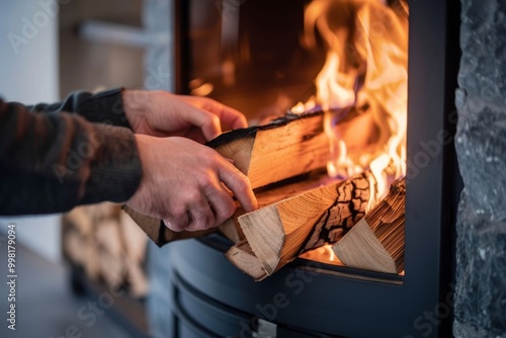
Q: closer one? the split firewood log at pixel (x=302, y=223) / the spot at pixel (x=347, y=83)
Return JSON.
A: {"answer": "split firewood log at pixel (x=302, y=223)"}
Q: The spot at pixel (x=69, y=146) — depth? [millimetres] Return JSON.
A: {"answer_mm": 1206}
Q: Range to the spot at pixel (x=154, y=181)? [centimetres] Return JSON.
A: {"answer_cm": 125}
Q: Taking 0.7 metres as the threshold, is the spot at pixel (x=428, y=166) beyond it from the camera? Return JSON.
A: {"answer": true}
